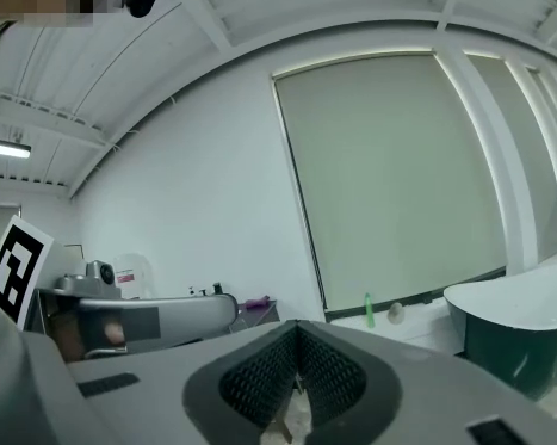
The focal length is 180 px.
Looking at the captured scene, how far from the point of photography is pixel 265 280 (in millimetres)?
1188

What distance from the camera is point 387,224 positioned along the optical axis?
1.113 m

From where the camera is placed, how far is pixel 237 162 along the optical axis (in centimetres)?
130.9

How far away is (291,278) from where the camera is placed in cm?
113.3

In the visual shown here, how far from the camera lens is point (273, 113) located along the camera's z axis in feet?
4.097

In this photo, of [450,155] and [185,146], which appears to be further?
[185,146]

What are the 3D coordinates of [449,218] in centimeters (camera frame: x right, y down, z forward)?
(121.0, -5.1, 96.5)

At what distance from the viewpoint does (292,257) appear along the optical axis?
1141 mm

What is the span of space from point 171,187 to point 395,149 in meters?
1.858

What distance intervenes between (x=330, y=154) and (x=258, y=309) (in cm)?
118.2

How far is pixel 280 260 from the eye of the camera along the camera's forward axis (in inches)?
45.84

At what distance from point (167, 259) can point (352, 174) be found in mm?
1695

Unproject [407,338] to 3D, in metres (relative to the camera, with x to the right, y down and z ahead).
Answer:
(0.825, 0.745, 0.852)

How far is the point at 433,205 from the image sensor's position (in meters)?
1.010

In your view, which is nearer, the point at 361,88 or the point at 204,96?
the point at 361,88

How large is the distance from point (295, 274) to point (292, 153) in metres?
0.903

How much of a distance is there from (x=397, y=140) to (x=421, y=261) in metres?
0.907

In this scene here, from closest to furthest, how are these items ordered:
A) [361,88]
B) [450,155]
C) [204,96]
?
[450,155]
[361,88]
[204,96]

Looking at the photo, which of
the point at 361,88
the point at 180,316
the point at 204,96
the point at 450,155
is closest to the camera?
the point at 180,316

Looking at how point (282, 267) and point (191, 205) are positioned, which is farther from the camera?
point (191, 205)

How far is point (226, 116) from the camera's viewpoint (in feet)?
4.521

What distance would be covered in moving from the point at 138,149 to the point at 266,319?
2.209 m

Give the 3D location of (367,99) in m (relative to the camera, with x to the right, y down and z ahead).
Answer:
(0.679, -0.991, 1.184)
